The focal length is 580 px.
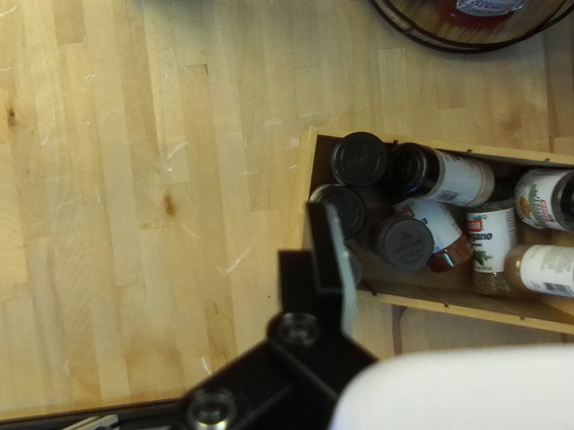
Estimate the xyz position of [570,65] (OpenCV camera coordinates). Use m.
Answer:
(0.287, -0.152, 0.596)

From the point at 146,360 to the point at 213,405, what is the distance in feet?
1.661

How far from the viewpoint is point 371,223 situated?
501 millimetres

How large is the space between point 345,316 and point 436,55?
508 millimetres

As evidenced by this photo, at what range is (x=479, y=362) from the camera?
9.3 centimetres

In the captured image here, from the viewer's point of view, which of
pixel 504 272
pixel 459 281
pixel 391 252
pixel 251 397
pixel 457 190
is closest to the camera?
pixel 251 397

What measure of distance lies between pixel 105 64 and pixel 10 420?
0.370m

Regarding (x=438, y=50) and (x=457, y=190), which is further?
(x=438, y=50)

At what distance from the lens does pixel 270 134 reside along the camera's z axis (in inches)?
22.55

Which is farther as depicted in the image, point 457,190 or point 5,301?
point 5,301

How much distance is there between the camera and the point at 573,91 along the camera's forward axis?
0.598m

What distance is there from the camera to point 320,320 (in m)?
0.118

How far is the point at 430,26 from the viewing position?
55.6 centimetres

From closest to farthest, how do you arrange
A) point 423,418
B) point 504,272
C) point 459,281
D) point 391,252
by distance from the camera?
point 423,418
point 391,252
point 504,272
point 459,281

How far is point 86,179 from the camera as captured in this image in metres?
0.559

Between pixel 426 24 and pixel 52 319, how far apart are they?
1.529 ft

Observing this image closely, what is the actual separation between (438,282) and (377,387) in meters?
0.514

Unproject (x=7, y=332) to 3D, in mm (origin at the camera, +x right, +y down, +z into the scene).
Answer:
(-279, 117, 563)

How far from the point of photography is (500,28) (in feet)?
1.813

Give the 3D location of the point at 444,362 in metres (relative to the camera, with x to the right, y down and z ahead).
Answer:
(0.025, 0.024, 0.093)

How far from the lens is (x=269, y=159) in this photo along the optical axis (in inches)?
22.62

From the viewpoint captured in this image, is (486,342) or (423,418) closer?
(423,418)

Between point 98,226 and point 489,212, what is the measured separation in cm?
37.5
